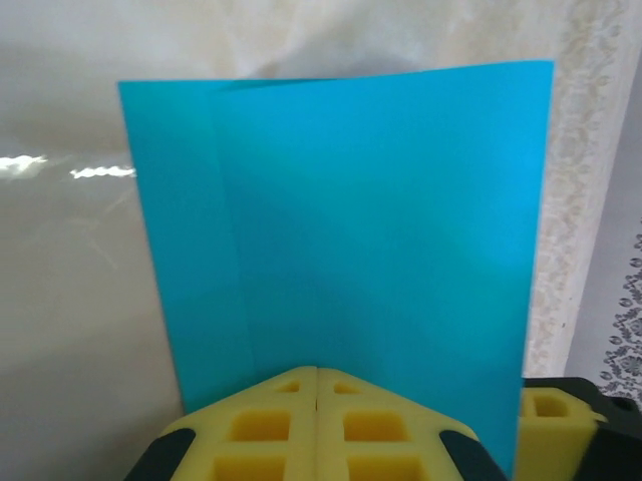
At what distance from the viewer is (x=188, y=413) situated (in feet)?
0.249

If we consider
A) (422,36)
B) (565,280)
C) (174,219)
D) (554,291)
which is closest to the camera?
(174,219)

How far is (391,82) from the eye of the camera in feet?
0.238

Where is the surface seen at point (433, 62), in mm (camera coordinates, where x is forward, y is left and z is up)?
(116, -35, 54)

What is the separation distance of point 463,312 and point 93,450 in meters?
0.075

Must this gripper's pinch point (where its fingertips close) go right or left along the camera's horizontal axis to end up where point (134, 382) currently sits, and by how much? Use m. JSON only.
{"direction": "left", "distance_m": 0.031}

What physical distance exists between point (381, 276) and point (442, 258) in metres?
0.013

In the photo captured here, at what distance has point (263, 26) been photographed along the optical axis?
7.0 cm

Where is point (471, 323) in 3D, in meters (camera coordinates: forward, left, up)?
(0.088, -0.035, -0.018)

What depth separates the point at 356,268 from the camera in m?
0.082

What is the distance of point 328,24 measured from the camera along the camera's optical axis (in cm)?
8.2

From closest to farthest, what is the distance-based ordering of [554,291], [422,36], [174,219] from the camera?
[174,219] → [422,36] → [554,291]

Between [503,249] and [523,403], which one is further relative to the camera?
[523,403]

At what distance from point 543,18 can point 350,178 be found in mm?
169

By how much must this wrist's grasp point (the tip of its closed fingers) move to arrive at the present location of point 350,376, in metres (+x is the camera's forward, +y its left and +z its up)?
(-0.009, -0.007, 0.006)

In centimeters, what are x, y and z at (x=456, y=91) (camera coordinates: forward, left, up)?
(7.3, -2.6, 2.8)

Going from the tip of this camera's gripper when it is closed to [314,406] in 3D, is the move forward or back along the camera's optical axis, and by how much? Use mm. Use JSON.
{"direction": "back", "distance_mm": 22}

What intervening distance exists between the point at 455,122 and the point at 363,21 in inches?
1.39

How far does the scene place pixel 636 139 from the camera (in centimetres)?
45.6

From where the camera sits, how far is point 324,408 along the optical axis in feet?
0.232

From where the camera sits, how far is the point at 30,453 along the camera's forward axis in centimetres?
5.7

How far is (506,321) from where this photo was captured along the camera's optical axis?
0.289ft

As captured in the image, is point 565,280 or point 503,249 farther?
point 565,280

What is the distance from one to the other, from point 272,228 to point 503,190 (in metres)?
0.047

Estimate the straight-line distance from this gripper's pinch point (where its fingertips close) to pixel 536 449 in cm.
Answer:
6.9

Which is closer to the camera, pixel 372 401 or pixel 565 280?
pixel 372 401

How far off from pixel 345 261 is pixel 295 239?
0.038 feet
